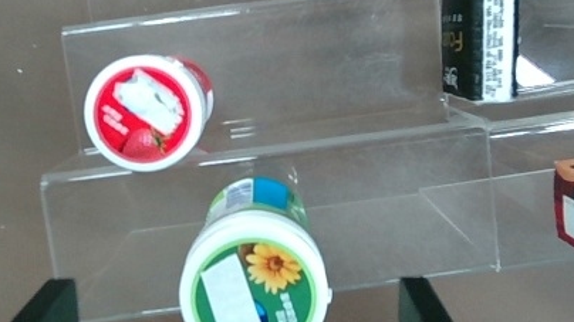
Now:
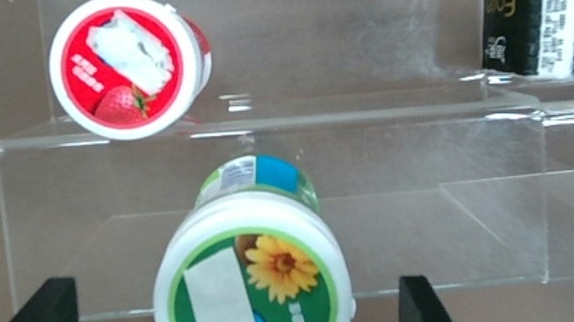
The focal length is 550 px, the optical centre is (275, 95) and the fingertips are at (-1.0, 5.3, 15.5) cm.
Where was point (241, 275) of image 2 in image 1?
[243, 274]
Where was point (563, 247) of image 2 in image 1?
[511, 240]
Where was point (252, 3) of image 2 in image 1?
[245, 46]
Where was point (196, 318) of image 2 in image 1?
[212, 307]
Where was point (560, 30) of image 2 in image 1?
[499, 62]
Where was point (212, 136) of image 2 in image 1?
[217, 164]
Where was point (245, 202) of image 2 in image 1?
[244, 219]
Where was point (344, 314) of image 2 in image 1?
[322, 299]
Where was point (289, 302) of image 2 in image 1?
[280, 293]
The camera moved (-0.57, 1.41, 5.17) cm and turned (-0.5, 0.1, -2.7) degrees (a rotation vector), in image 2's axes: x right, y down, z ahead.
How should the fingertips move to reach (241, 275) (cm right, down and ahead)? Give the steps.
In image 1: (243, 274)
Lens distortion: small
Without the rotation = (243, 274) rotated by (0.5, -0.1, 2.7) degrees = (234, 267)
Disparity in y = 267 − 275 = -8 px, too small to triangulate
Depth by eye ≈ 14.5 cm
Right of the camera = (x − centre x) × depth ÷ focal length = (241 − 275) × 14.5 ÷ 550 = -0.9 cm
Down from the camera = (y − centre y) × depth ÷ focal length = (275 − 95) × 14.5 ÷ 550 = 4.7 cm
From the fingertips = (right, down, depth) − fingertips = (-0.9, 4.7, 14.5) − (-1.0, 5.3, 15.5) = (0.1, -0.6, -1.0) cm
Between the fingers? yes
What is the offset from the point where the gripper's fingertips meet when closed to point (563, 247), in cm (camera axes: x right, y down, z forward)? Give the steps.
In image 1: (511, 240)
Lens distortion: small
Without the rotation = (511, 240) rotated by (0.5, -0.1, 2.7) degrees = (502, 246)
Disparity in x = 502 − 563 = -61 px
Pixels from centre = 502 − 275 = 227 px
Depth = (focal length × move right − pixels from centre × move ahead) ÷ disparity = (550 × (-0.57) − 227 × 5.17) ÷ (-61) = (-313.5 − 1173.59) ÷ (-61) = -1487.09 ÷ (-61) = 24.4 cm
Right of the camera ≈ 13.0 cm
Down from the camera ≈ 6.8 cm
From the fingertips = (right, down, depth) − fingertips = (13.0, 6.8, 24.4) − (-1.0, 5.3, 15.5) = (14.0, 1.5, 8.9) cm
Between the fingers? no
